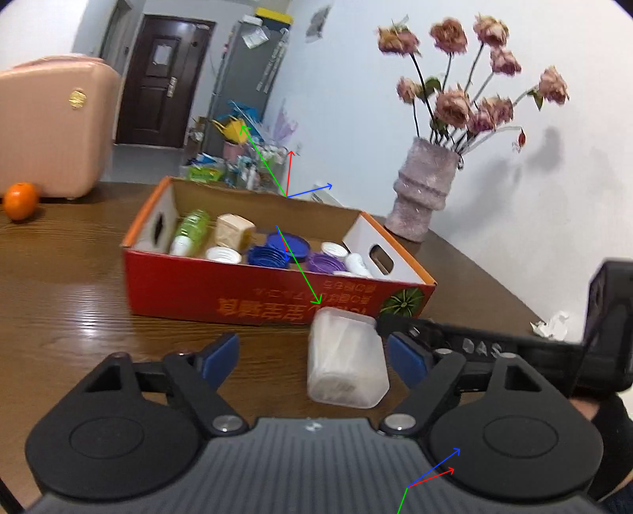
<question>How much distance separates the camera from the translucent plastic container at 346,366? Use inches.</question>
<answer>around 8.6 in</answer>
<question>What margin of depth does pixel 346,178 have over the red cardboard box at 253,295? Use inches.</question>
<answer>around 43.4 in</answer>
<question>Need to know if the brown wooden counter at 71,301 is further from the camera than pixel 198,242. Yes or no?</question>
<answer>no</answer>
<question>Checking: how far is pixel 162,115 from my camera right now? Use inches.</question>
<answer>around 143.0 in</answer>
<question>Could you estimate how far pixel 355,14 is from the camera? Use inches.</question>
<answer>around 50.8 in</answer>
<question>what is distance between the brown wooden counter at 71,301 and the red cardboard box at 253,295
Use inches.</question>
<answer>around 7.4 in</answer>
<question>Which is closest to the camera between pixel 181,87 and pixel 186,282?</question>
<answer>pixel 186,282</answer>
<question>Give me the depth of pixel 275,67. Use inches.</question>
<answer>around 97.2 in</answer>
